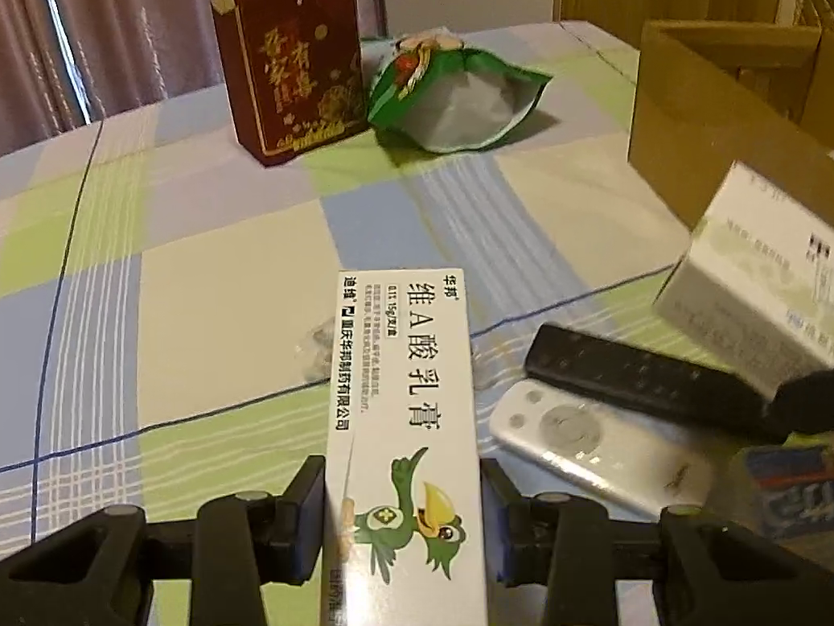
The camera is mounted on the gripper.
Across the image, toward the narrow white ointment box located at (403,485), which way does the white remote need to go? Left or right?
1. left
2. right
-> 1. left
The green snack bag located at (452,96) is the destination. Which way should the white remote be pushed: left or right?
1. right
2. left
-> 2. left
Is the measured width of the green snack bag located at (452,96) below 0.2 metres?
1. No
2. Yes
-> 2. Yes
Along the camera's depth axis, is the white remote farther or closer than the green snack bag located at (452,96)?
1. farther
2. closer
-> 2. closer
The narrow white ointment box located at (403,485) is fixed. To meet it, should the green snack bag located at (452,96) go farther from the camera or closer to the camera? Select one of those two.
1. farther
2. closer
-> 2. closer
Should the green snack bag located at (452,96) go down or up in the frame in order to reach the white remote?
1. down
2. up
-> 1. down
